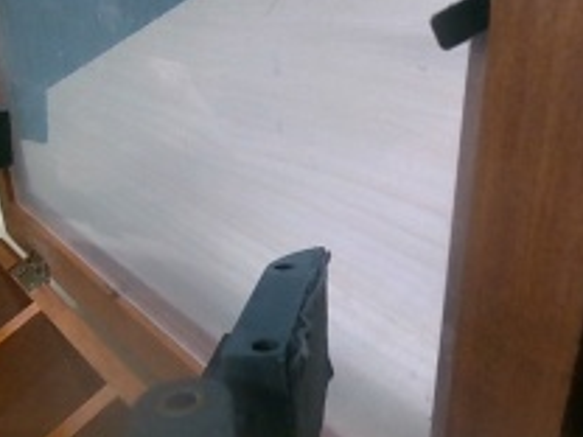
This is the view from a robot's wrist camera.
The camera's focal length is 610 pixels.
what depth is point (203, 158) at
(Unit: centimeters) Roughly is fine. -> About 14 cm
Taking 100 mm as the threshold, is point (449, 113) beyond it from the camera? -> No
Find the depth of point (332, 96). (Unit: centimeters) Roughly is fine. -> About 9 cm
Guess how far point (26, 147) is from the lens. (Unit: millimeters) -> About 245 mm
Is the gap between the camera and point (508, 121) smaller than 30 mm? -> No
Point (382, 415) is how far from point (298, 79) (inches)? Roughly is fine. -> About 2 in
